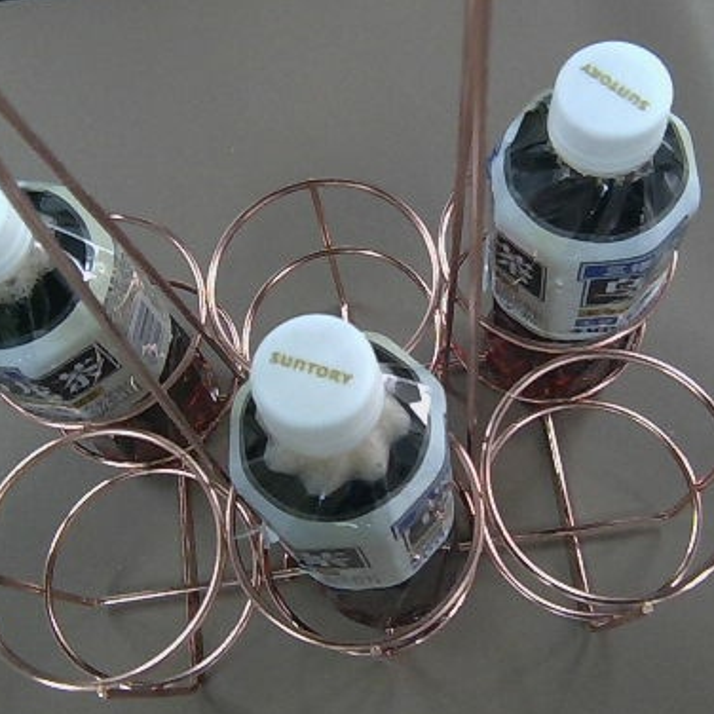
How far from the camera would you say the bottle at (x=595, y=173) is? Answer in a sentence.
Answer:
The estimated depth of the bottle at (x=595, y=173) from the camera is 9.5 in.
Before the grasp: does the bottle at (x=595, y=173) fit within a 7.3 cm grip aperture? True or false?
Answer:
true
